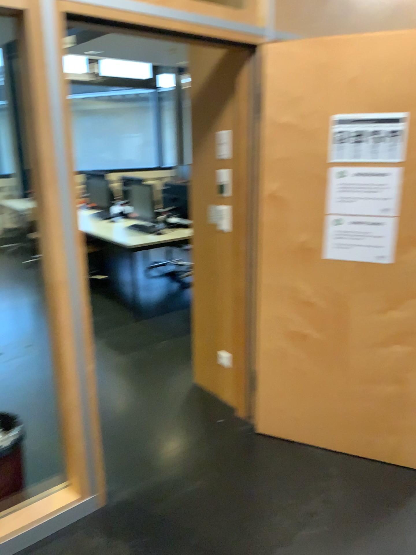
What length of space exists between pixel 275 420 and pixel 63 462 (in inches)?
44.9

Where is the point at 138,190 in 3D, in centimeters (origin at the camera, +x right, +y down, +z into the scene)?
(-67, -79, 452)

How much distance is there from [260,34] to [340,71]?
1.38ft

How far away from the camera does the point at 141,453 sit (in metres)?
2.44

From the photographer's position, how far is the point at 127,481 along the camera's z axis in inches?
88.1

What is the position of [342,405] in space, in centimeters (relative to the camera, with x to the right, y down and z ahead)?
(69, 69, 237)

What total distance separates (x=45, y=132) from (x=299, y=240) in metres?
1.23

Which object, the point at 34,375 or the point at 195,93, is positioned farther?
the point at 34,375

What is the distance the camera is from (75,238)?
71.1 inches

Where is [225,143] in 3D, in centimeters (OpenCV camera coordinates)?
(10, -68, 244)

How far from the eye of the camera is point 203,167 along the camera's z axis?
261 cm

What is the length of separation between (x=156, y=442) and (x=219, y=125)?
1747 millimetres

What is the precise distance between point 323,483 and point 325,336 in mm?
702

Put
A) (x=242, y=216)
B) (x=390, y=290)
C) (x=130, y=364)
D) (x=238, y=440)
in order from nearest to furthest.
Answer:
(x=390, y=290) → (x=242, y=216) → (x=238, y=440) → (x=130, y=364)

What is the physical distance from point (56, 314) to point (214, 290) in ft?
3.73

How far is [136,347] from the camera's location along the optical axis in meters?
3.72

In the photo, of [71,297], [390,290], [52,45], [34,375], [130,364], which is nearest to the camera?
[52,45]

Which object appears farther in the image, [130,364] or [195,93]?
[130,364]

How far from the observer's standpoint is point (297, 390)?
8.01 ft

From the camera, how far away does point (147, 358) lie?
3.54 meters

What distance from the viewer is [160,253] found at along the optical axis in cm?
460

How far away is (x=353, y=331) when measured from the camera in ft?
7.38

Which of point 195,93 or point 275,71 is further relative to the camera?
point 195,93
